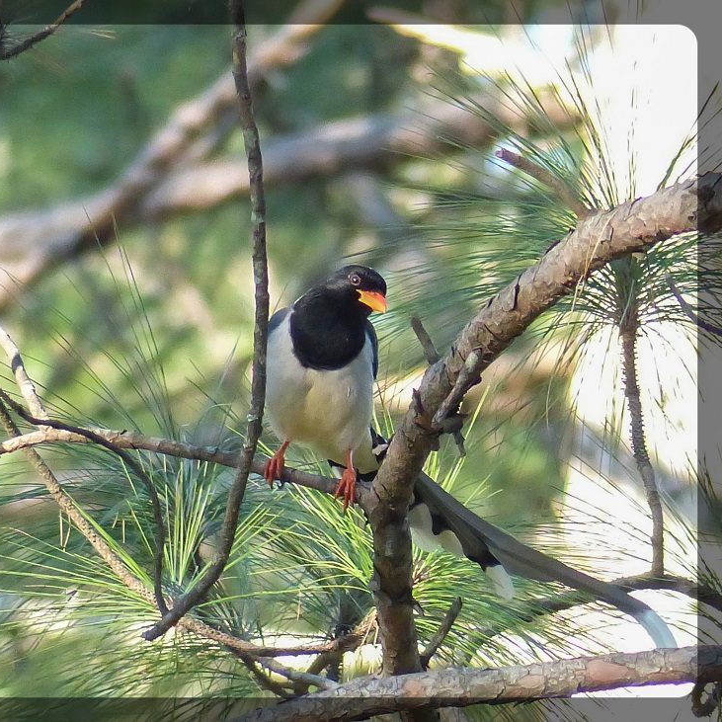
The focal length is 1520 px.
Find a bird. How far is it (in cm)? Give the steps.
Pixel: (357, 450)
Edges: (269, 320), (676, 644)
Apparent span = sqrt((676 - 269)^2 + (644 - 320)^2) = 520 px
Real span: about 49.7 cm
Distance from the camera = focal length * real span / apparent span = 1520 * 49.7 / 520 = 145.3 cm
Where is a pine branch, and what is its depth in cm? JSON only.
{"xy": [80, 517], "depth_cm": 131.2}
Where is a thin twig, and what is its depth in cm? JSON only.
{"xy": [124, 441], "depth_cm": 129.0}
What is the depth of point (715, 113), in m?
1.347
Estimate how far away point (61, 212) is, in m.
1.759
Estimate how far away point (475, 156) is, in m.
1.433
